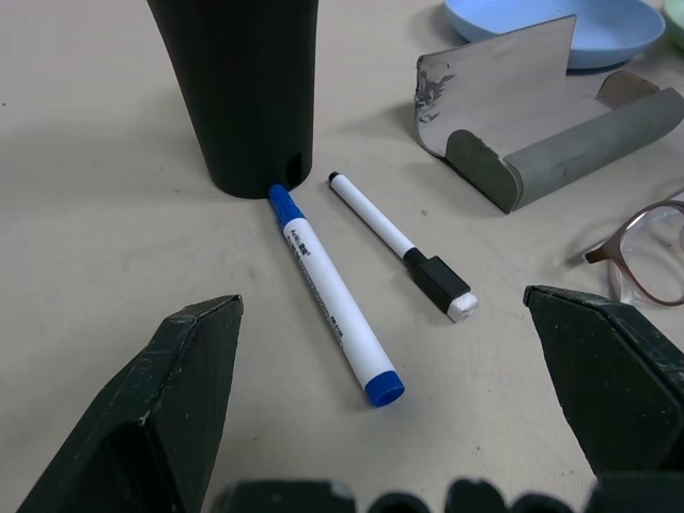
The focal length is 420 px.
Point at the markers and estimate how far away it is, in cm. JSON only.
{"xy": [336, 310], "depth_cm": 15.7}
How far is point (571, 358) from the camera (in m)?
0.09
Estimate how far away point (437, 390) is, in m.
0.15
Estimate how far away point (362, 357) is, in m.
0.14
